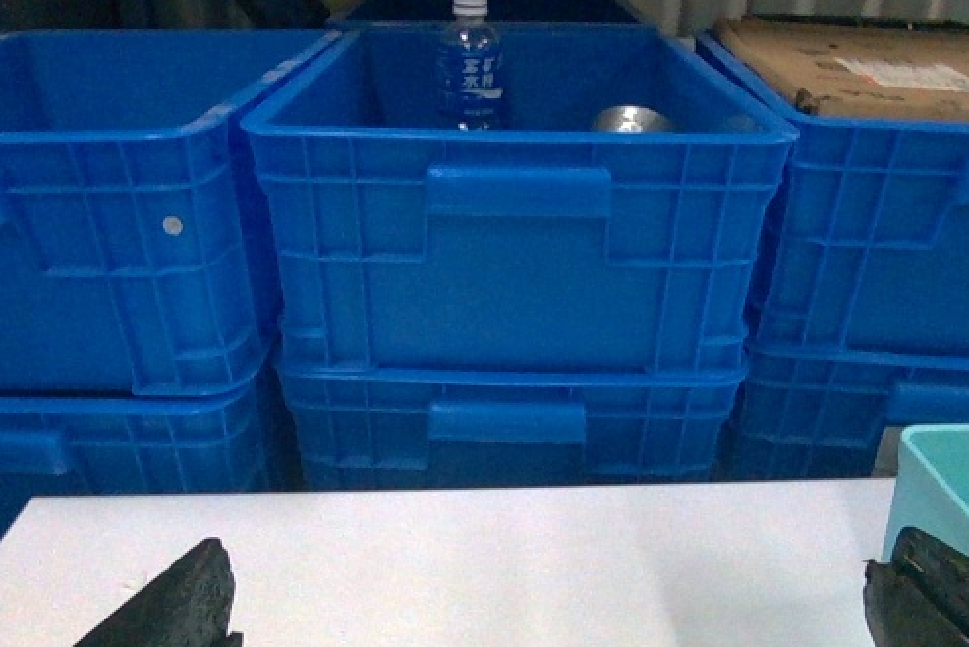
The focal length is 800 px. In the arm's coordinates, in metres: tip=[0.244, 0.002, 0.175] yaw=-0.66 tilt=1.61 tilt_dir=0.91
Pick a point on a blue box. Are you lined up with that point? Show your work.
Blue box: pixel (555, 246)
Spot straight below the gripper: below the image
Error right in the image: about 0.031 m
Error up in the image: about 0.375 m
Image right, in the arm's axes = (cos(yaw), sin(yaw)) = (cos(-0.66), sin(-0.66)) = (0.790, -0.613)
Image up, in the arm's axes = (-sin(yaw), cos(yaw)) = (0.613, 0.790)
Move = error right * image right + error up * image up = 0.031 * (0.790, -0.613) + 0.375 * (0.613, 0.790) = (0.254, 0.277) m
Goal = tip + move = (0.244, 0.002) + (0.254, 0.277) = (0.498, 0.279) m
Distance to move = sqrt(0.254^2 + 0.277^2) = 0.376 m
Lined up (within 0.02 m)? 0.376 >= 0.02, so no
